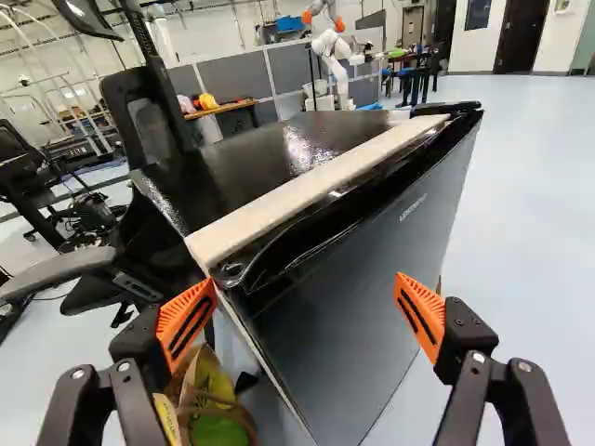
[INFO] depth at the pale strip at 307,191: 20.3 centimeters.
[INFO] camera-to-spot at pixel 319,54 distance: 226.3 centimeters.
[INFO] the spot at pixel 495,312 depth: 85.8 centimeters.
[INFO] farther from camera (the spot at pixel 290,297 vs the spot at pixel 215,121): The spot at pixel 215,121.
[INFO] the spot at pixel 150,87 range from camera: 53.4 centimeters.
